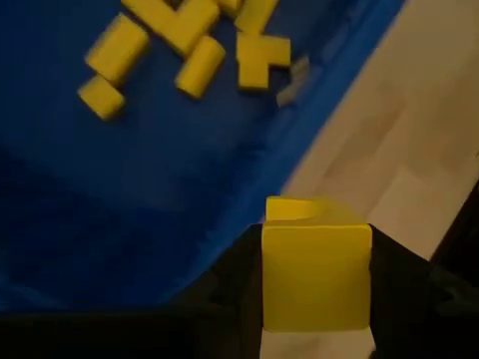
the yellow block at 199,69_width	1.2 inches
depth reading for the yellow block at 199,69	13.3 inches
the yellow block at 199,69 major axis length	2.5 inches
